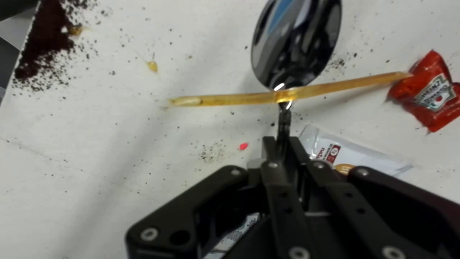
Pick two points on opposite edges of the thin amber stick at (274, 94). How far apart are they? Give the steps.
Real size ~ 15.9 cm
Opposite edges: (174, 106), (396, 80)
Size in pixels = sqrt((396 - 174)**2 + (106 - 80)**2) = 224 px
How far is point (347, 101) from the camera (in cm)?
19.4
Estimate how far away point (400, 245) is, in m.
0.07
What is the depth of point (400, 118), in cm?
20.8
